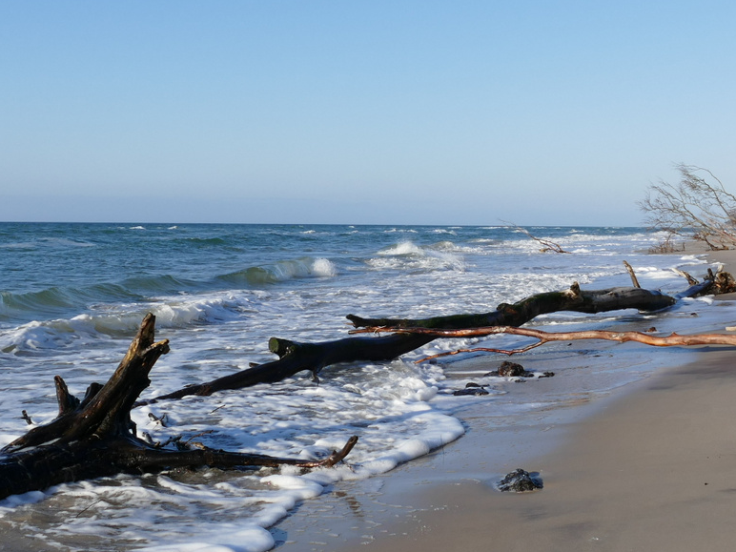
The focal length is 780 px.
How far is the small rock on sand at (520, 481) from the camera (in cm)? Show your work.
Edge pixels: (498, 481), (543, 481)
True span ≈ 22.5 cm
Span in the image = 543 − 498 = 45 px
Depth = focal length × true span / span in the image = 780 × 22.5 / 45 = 390.0 cm
